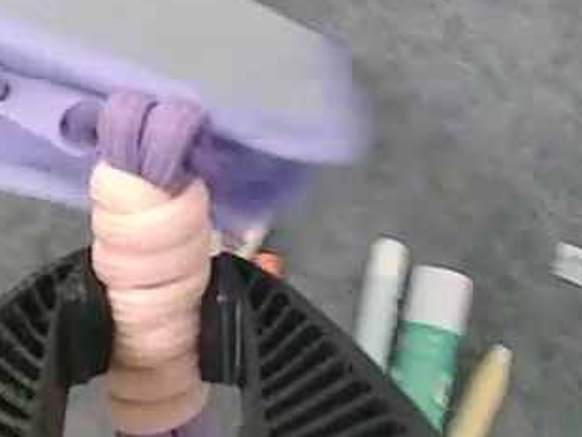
Please verify whether the lens is less than 50cm from the small pale scrap near 573,264. Return a boolean.
Answer:
True
How far does the camera sit from the spot at pixel 550,144, in centimetres? Tell me briefly.
Answer:
Around 35.9cm.
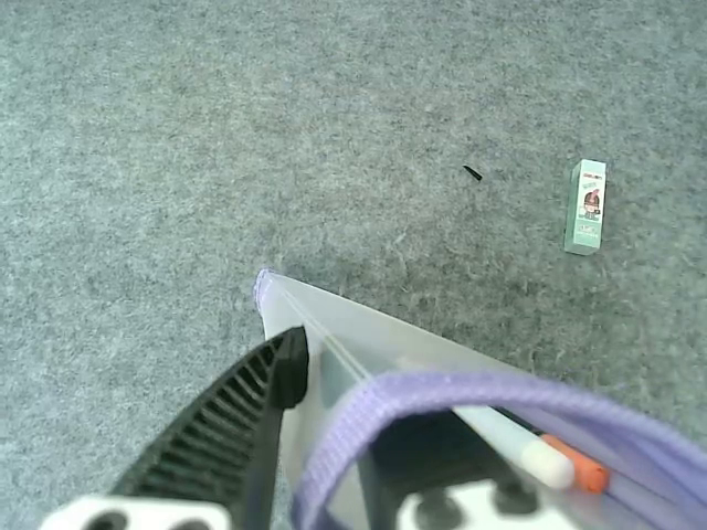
Please verify whether the lens is less than 58cm from the spot at pixel 53,178. Return a boolean.
Answer:
True
How far does the camera sit from the spot at pixel 598,57, in centimetres? Tell me briefly.
Answer:
Around 28.7cm.
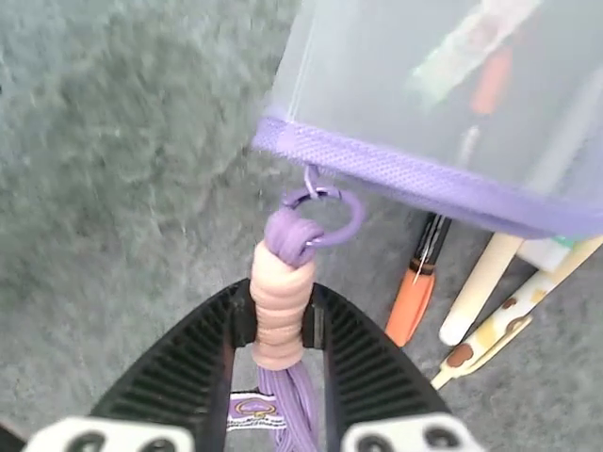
Please verify whether the lens is less than 30cm from the spot at pixel 209,95. Return a boolean.
Answer:
True
How far does the camera sit from the spot at pixel 296,413, in centimetres? Tell me briefly.
Answer:
Around 14.2cm.
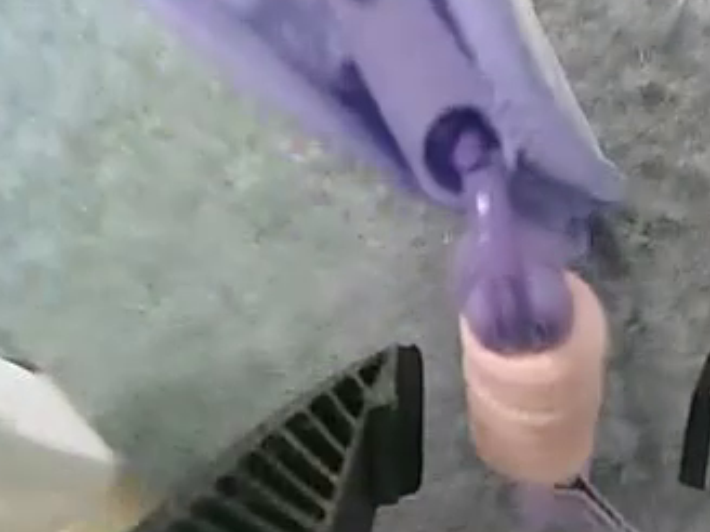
Please verify whether the lens is less than 10cm from the spot at pixel 691,334. Return a boolean.
Answer:
False
How far does the camera sit from the spot at pixel 189,171, in centimetres? Tell me briefly.
Answer:
Around 30.1cm.
